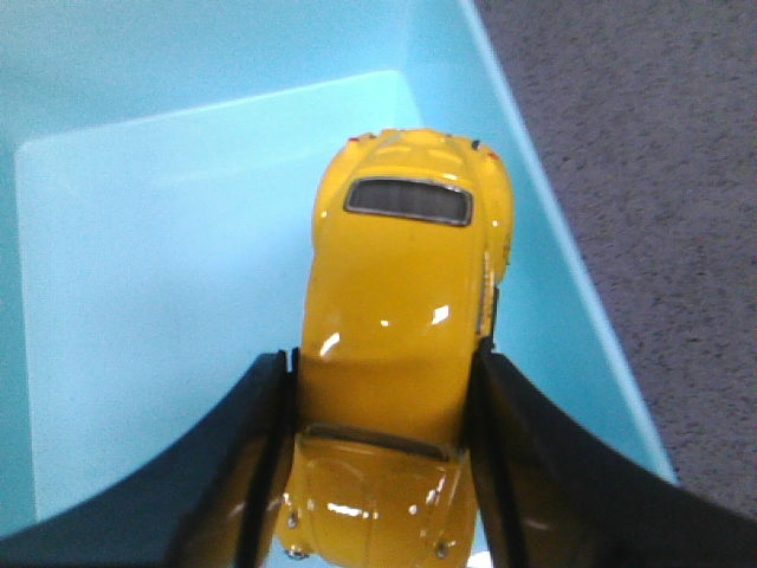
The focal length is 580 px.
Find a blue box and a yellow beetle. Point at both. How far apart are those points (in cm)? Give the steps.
Blue box: at (172, 130), depth ≈ 32.0 cm
Yellow beetle: at (414, 212), depth ≈ 11.8 cm
Gap across the image ≈ 13.5 cm
Depth gap = 32.0 - 11.8 = 20.2 cm
Total distance = √(gap across the image² + depth gap²) = √(13.5² + 20.2²) = 24.3 cm
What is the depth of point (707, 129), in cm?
32.7
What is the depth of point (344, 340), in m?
0.114
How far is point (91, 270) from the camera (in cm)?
29.2
